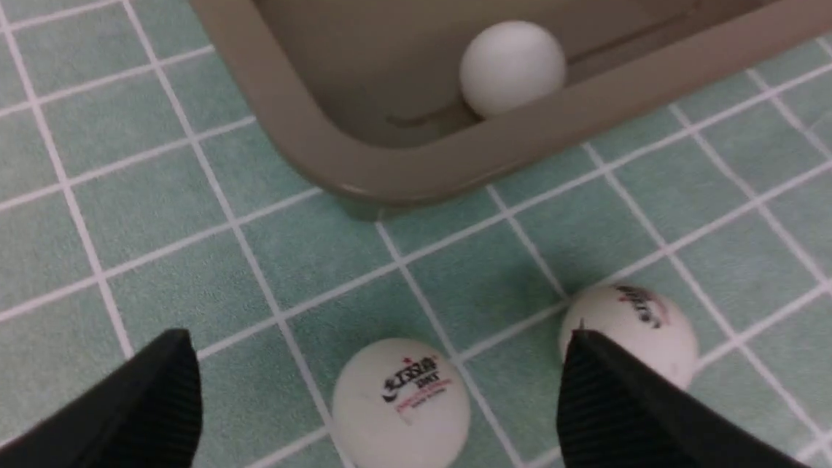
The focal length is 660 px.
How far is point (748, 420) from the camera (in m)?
0.223
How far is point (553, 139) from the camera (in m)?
0.163
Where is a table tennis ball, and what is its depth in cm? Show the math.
Location: (399, 392)
Endpoints: (332, 403), (469, 403)
Span in the image = 469 - 332 = 137 px
Real span ≈ 3.9 cm
Distance = focal length · real span / span in the image = 660 · 3.9 / 137 = 18.8 cm
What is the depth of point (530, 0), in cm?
30.9
